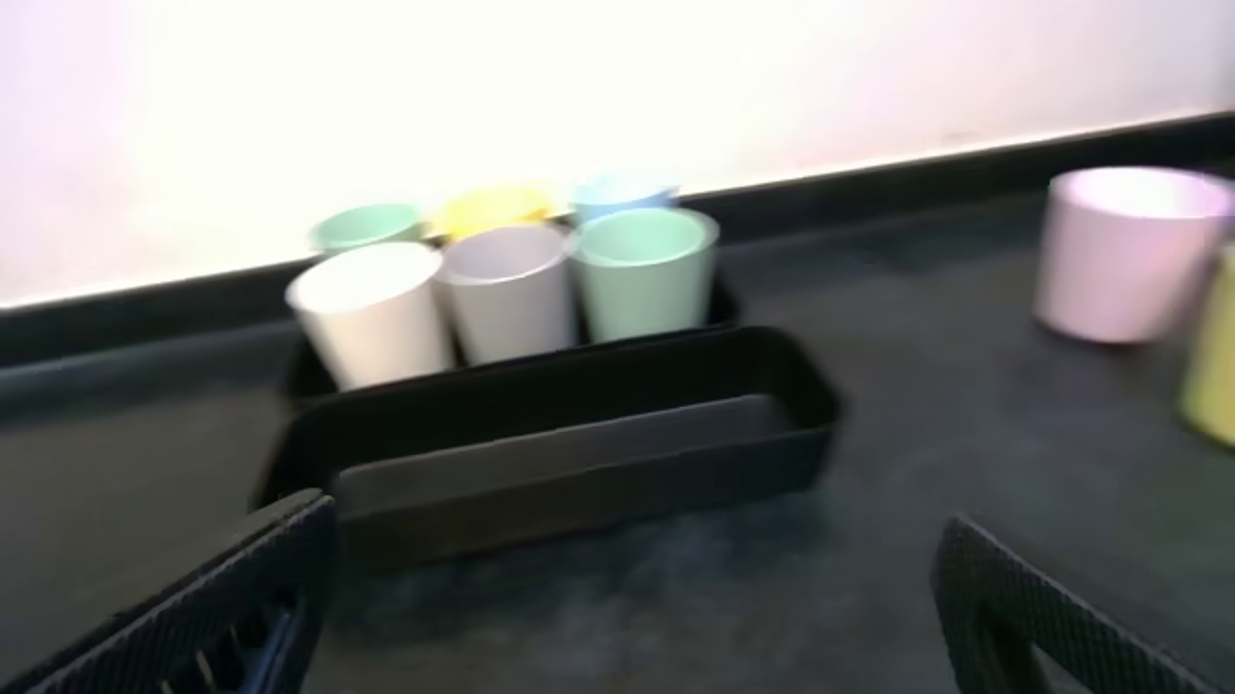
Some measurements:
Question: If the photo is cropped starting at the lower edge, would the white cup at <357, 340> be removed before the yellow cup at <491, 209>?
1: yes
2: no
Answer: 1

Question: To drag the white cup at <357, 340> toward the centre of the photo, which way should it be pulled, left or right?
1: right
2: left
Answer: 1

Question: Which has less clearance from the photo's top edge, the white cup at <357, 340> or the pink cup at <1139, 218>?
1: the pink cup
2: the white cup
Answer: 1

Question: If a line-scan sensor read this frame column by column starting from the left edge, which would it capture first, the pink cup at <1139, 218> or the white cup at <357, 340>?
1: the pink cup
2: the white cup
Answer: 2

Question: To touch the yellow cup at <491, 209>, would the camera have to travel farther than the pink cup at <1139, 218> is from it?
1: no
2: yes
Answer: 2

